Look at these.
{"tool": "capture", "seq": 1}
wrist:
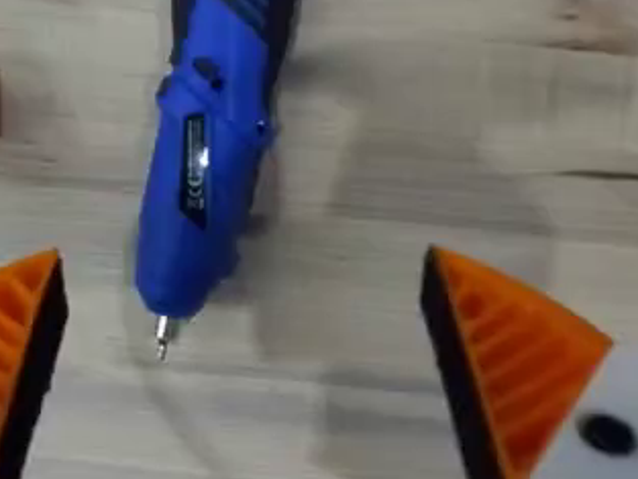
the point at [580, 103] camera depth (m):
0.379
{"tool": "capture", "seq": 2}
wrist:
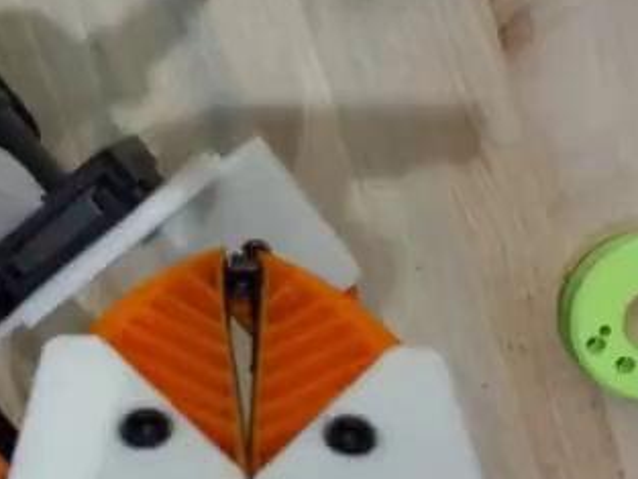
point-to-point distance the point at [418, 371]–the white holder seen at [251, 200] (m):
0.100
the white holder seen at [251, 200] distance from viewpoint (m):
0.218
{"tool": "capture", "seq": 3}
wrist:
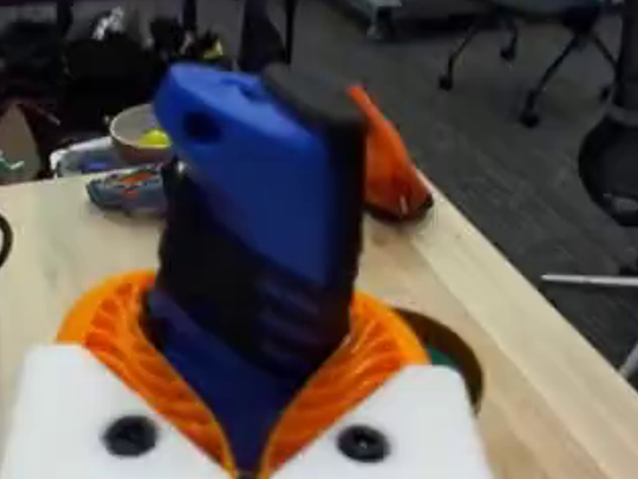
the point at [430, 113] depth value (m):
3.184
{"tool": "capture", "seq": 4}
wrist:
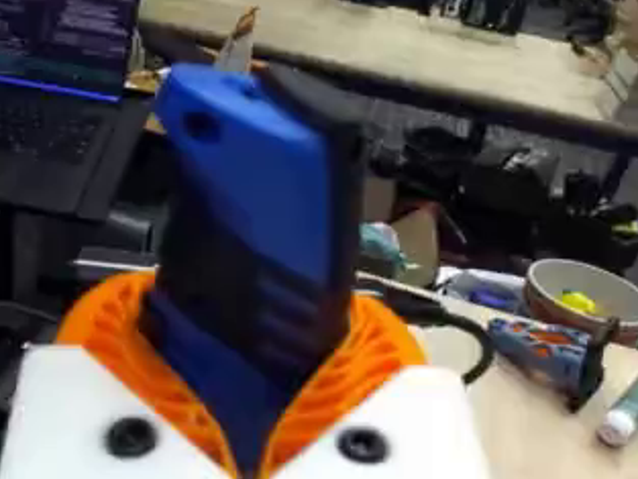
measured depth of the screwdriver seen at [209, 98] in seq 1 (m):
0.325
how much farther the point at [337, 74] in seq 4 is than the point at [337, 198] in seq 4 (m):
1.986
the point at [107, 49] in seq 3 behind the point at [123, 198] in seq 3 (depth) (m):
1.748
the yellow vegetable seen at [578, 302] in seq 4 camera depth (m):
0.973
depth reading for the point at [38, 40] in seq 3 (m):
2.710
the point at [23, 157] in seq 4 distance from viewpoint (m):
0.959
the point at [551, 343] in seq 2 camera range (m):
0.428
